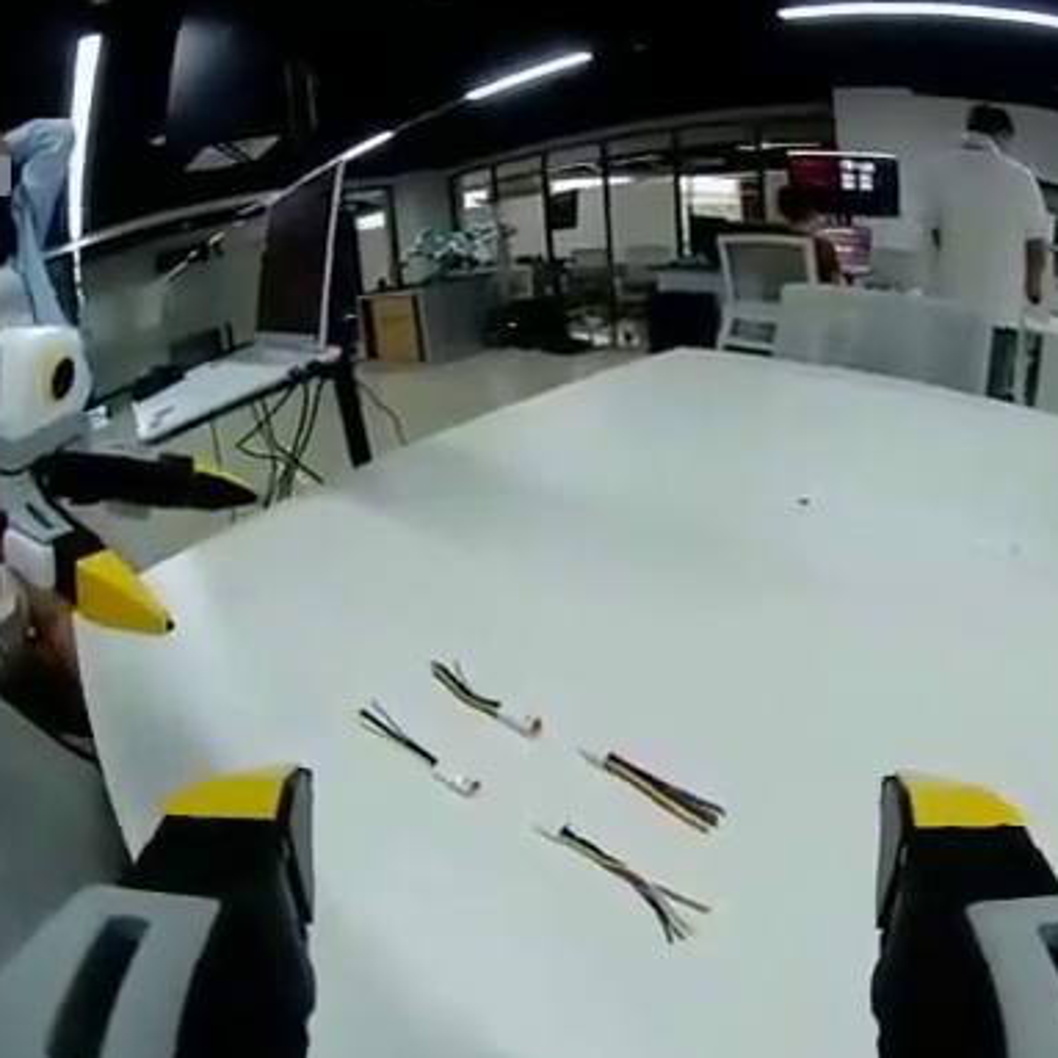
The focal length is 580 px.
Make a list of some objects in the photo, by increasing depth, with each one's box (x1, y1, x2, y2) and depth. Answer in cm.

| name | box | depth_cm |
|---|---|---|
| wire cable with connector | [536, 823, 713, 945] | 21.2 |
| wire cable with connector | [580, 749, 727, 831] | 25.8 |
| computer monitor | [257, 163, 343, 348] | 64.5 |
| white office chair | [776, 282, 992, 395] | 97.8 |
| white office chair | [718, 235, 818, 354] | 235.8 |
| computer monitor | [787, 149, 901, 218] | 277.1 |
| wooden cabinet | [362, 290, 425, 365] | 487.3 |

